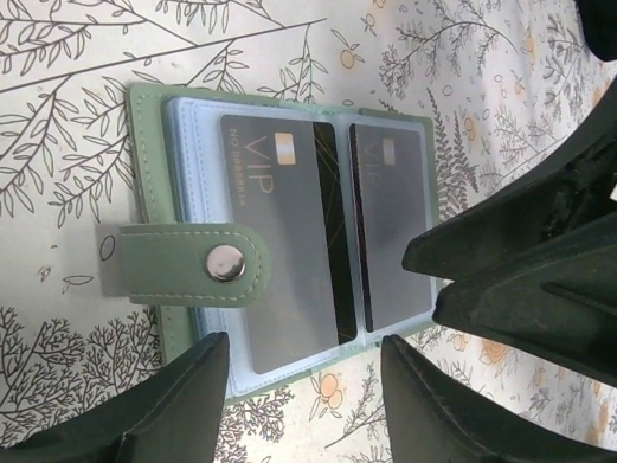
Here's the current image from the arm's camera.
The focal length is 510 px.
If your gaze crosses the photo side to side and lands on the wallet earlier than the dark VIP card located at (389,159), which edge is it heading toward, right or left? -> right
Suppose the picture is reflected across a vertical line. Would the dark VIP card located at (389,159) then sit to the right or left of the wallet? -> left
